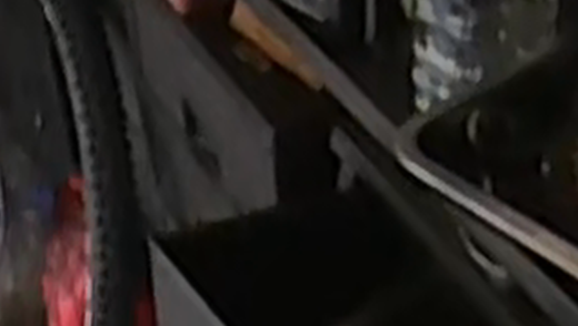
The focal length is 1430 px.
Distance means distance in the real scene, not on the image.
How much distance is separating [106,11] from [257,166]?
0.385 metres

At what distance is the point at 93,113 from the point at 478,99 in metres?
0.683

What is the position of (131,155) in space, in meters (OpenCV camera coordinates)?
(-0.165, -0.008, 1.493)

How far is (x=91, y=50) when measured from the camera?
4.922ft

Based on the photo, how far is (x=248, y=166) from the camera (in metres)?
1.231

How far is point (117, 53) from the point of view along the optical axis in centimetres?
148.6

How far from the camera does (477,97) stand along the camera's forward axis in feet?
2.864

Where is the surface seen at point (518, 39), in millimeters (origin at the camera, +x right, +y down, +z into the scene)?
(150, -80, 945)

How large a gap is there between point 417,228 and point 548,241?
0.363 meters

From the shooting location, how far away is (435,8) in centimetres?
87.5

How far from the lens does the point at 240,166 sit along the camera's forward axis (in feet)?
4.099

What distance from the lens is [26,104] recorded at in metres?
1.879

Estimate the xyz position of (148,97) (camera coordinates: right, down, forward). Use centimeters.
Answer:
(-14.6, -6.8, 147.6)

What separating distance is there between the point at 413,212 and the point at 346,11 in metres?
0.179

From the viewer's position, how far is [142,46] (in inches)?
56.89

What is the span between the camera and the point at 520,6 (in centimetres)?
93.9

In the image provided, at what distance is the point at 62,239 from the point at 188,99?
1.469 feet

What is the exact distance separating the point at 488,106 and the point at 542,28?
0.252ft
